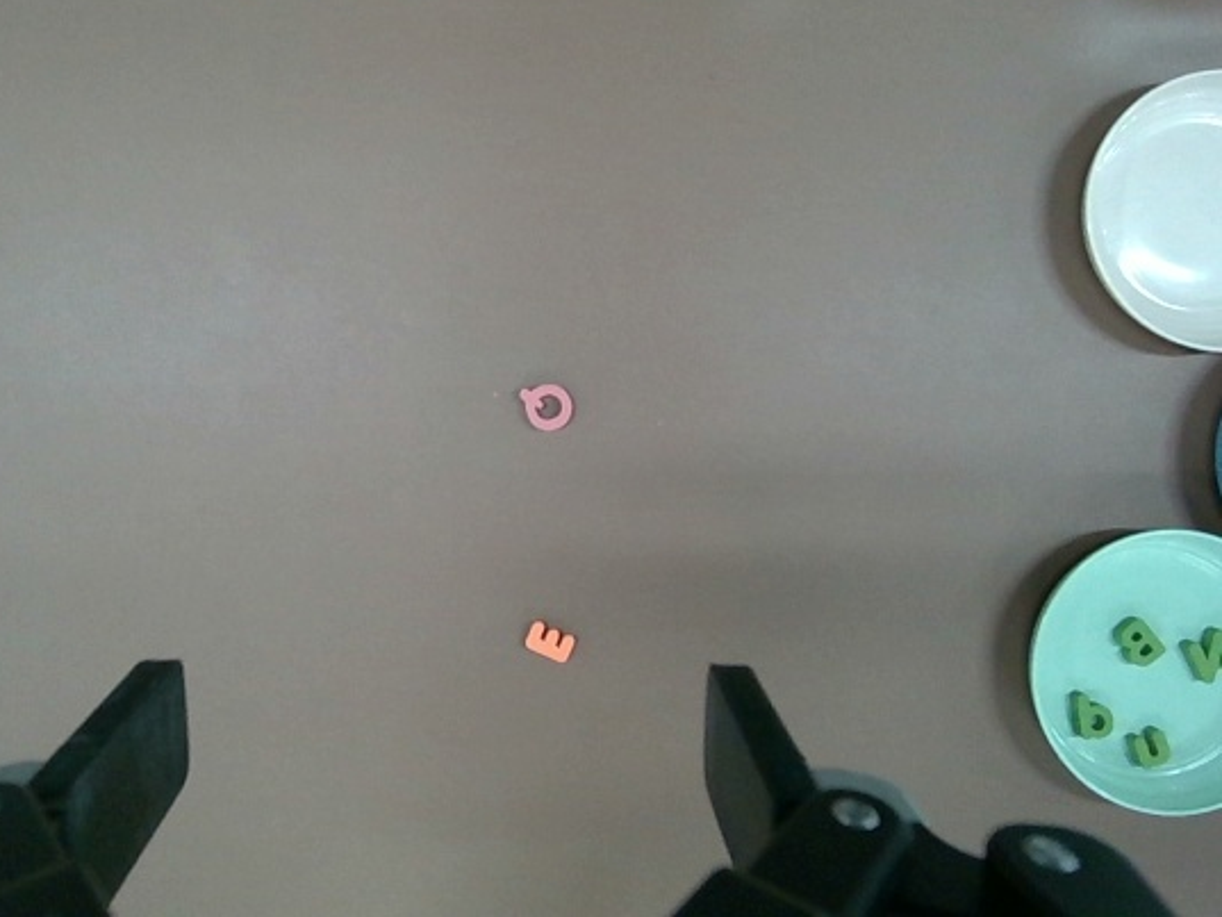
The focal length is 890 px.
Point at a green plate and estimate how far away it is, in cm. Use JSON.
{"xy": [1120, 572], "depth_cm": 63.1}
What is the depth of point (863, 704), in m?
0.634
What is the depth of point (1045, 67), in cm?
64.0
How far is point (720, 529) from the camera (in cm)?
63.3
